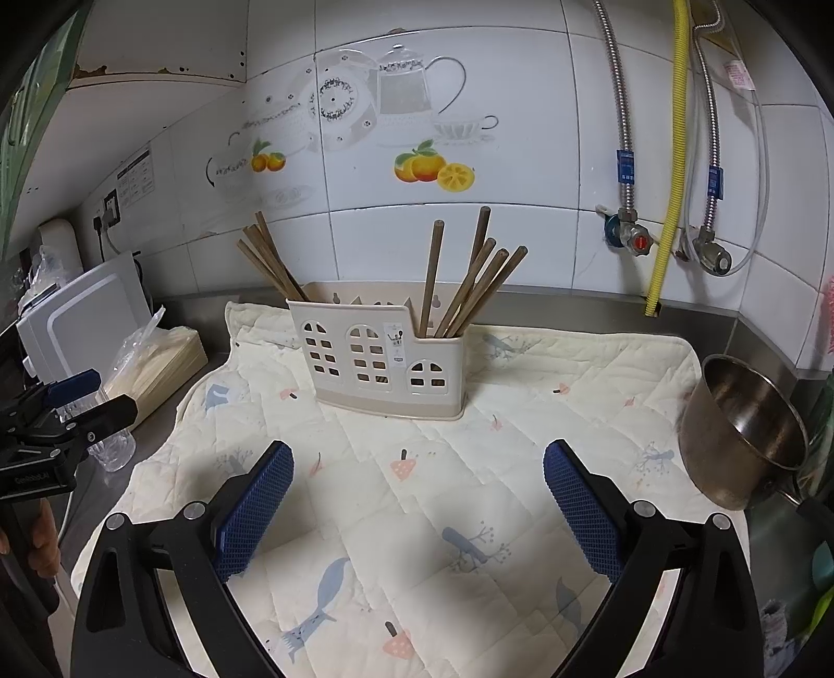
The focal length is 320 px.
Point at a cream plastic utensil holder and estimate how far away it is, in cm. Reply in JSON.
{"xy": [363, 351], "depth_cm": 33.4}
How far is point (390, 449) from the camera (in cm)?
33.0
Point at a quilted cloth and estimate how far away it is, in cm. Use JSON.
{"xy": [421, 549], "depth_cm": 23.0}
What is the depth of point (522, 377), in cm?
40.6
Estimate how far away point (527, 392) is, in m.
0.39
